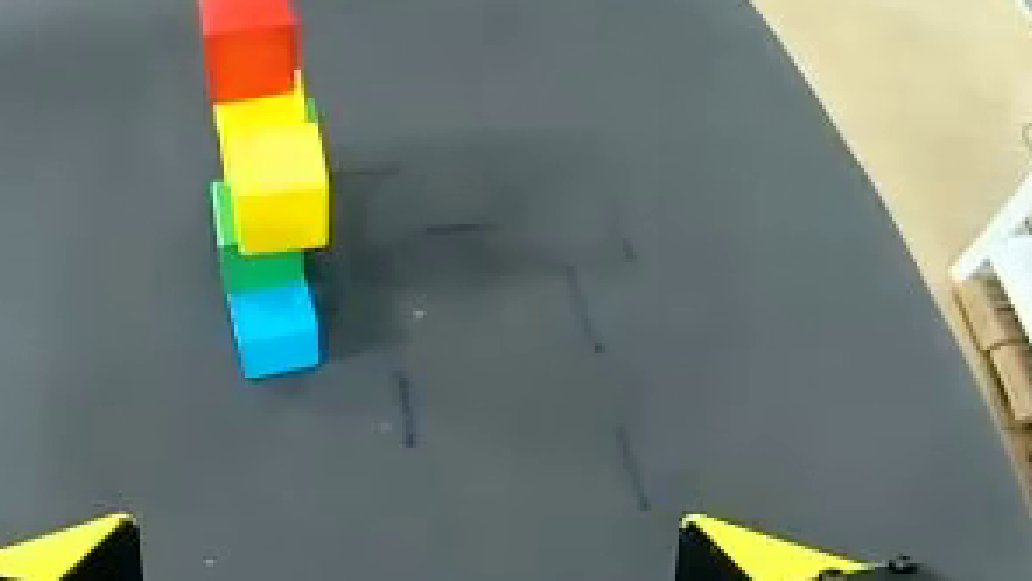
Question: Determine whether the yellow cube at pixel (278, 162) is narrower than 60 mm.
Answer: yes

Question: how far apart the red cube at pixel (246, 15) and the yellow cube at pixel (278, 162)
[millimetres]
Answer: 51 mm

